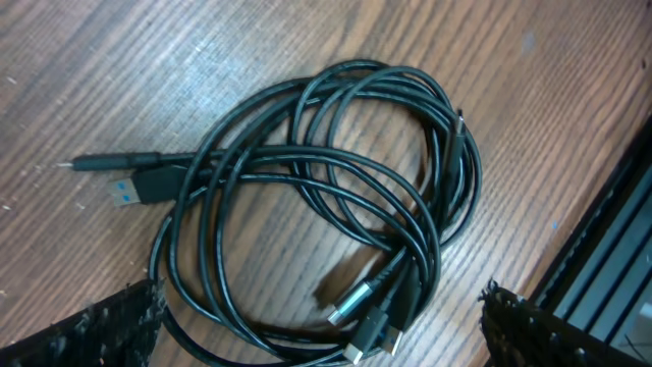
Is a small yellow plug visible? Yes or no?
No.

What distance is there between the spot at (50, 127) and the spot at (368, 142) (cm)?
It's about 15.4 cm.

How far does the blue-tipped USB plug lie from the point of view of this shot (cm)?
15.7 cm.

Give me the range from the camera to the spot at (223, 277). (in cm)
Somewhere near 16.0 cm.

